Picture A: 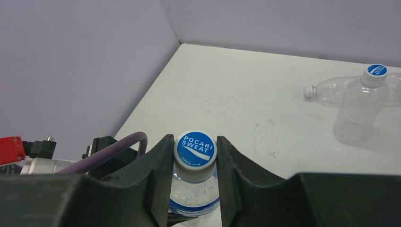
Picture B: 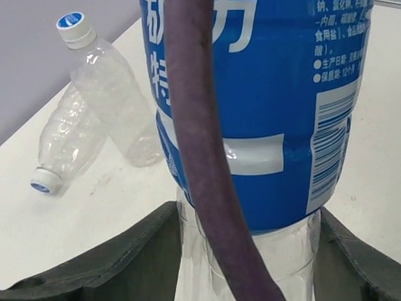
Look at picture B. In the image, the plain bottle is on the left.
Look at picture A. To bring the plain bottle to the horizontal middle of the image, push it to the left.
